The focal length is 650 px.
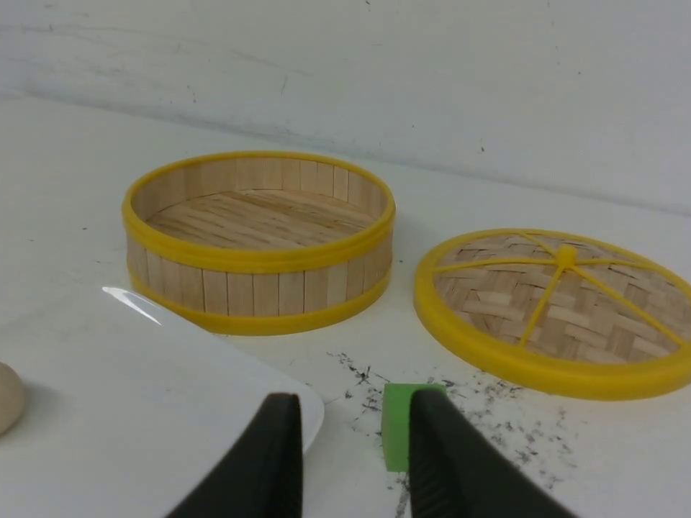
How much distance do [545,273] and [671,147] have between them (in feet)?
0.940

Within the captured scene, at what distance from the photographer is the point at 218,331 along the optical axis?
0.470m

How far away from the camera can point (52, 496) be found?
1.087 feet

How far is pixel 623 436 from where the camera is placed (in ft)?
1.284

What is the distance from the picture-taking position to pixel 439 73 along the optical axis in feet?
2.428

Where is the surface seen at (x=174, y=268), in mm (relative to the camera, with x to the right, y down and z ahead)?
(-121, 7, 459)

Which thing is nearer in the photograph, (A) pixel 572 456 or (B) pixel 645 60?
(A) pixel 572 456

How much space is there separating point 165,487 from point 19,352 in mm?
168

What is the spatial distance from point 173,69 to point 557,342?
0.669 metres

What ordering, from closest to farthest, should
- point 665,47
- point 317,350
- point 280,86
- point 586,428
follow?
point 586,428 → point 317,350 → point 665,47 → point 280,86

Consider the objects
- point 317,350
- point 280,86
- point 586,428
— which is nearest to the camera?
point 586,428

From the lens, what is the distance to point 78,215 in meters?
0.634

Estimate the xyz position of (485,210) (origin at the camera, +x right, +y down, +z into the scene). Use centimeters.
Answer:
(14.6, -5.1, 68.7)

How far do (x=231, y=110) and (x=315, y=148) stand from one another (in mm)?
132

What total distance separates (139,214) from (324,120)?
0.358m

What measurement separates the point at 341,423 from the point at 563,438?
0.131 m

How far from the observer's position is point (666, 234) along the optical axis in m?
0.647

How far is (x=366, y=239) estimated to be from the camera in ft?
1.567

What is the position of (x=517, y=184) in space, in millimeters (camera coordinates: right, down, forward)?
(198, -85, 758)

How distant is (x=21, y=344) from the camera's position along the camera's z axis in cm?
44.1

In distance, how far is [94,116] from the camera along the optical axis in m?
0.937

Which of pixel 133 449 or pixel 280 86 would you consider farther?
pixel 280 86
